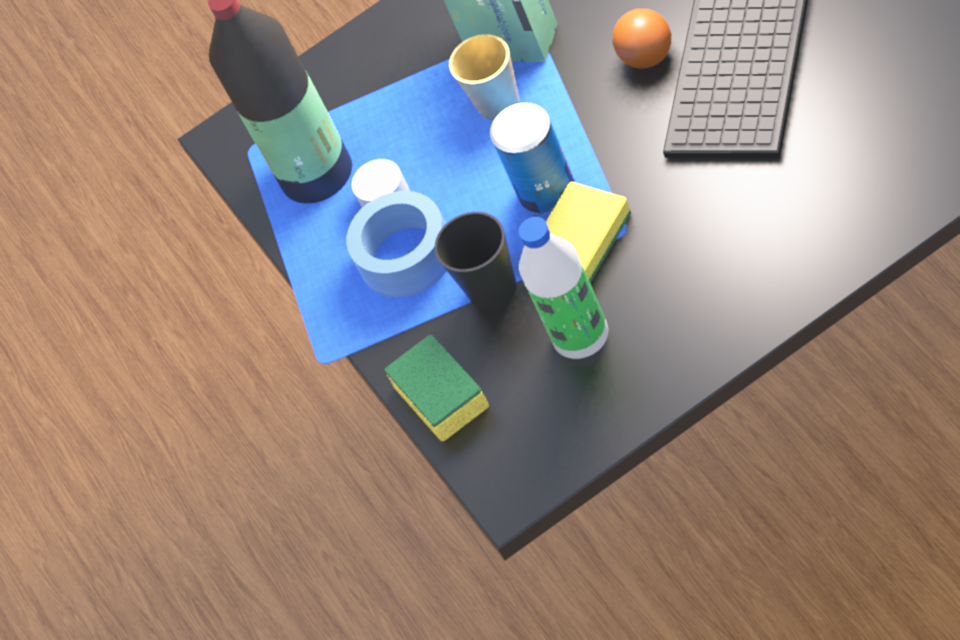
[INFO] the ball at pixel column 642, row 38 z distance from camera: 2.95 meters
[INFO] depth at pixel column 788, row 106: 2.91 meters
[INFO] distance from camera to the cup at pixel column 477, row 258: 2.88 meters
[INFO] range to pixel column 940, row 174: 2.81 meters
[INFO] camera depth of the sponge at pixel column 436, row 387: 2.79 meters
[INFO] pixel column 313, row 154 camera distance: 2.96 meters
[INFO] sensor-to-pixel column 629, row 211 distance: 2.89 meters
